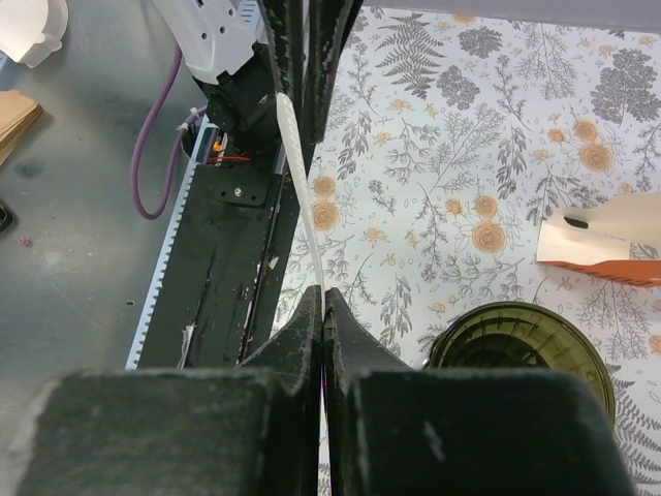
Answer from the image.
Please verify whether the lens is less than 1300 millimeters from the point at 106,66.
Yep
From the point at 638,79, how far is the point at 565,92?
101 millimeters
Could you estimate how far the point at 36,213 is from the camera?
529 millimeters
camera to the point at 432,177 distance pls
516 millimeters
Say how far the point at 506,208 is from the point at 106,66.
606 millimeters
Tell me the distance from the viewpoint to the point at 565,92.
545 millimeters
